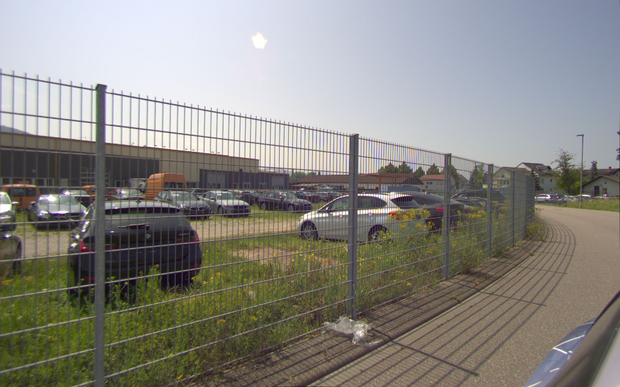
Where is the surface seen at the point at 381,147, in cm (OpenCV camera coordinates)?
(96, -51, 406)

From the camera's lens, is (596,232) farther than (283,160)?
Yes

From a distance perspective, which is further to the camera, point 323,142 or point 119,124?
point 323,142

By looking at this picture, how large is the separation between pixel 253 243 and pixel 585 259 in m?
8.30

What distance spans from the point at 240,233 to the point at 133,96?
10.8 m

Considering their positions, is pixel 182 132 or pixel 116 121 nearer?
pixel 116 121

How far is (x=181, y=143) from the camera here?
2.39 meters

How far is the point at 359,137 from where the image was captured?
370cm

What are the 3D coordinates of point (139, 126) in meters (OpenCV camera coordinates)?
(-1.13, -0.42, 2.18)

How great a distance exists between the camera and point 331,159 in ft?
10.9

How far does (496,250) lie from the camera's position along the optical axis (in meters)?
7.56

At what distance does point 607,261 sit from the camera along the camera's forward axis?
23.3 feet

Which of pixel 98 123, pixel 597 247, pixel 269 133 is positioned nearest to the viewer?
pixel 98 123

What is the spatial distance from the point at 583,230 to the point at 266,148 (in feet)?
51.7

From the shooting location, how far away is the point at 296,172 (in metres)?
3.10

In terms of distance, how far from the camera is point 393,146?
4175 mm

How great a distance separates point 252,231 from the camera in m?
13.4

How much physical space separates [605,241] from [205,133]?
12.9m

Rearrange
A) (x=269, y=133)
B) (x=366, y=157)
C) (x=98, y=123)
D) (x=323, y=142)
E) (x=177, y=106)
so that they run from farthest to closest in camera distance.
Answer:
(x=366, y=157) → (x=323, y=142) → (x=269, y=133) → (x=177, y=106) → (x=98, y=123)

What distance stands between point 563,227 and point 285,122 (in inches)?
633

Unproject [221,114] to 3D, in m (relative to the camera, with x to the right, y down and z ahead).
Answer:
(-0.68, -0.58, 2.56)

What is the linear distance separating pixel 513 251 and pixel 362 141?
21.3 ft

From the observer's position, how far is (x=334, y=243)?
9.49 metres
